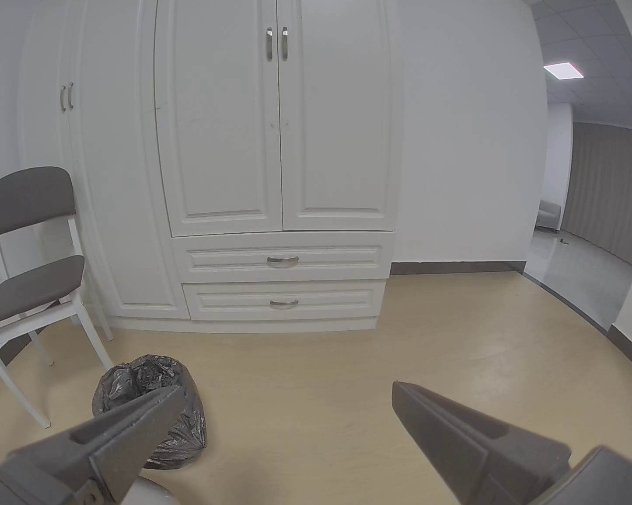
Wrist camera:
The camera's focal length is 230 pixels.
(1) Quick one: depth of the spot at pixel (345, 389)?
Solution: 26.3 in
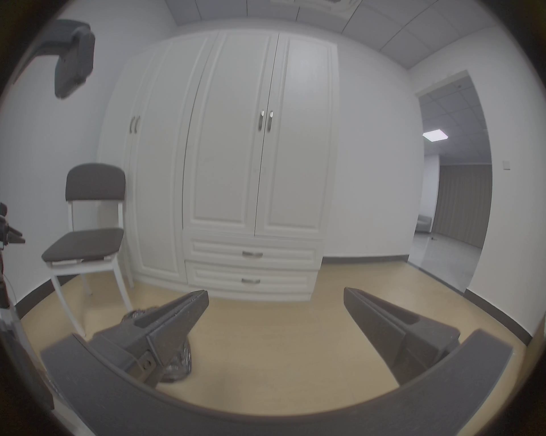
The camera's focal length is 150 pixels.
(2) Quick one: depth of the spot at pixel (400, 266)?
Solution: 56.3 in
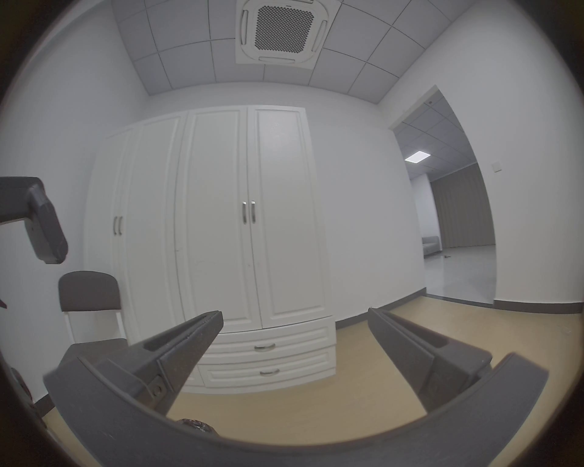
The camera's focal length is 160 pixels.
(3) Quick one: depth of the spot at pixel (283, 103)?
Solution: 57.3 in
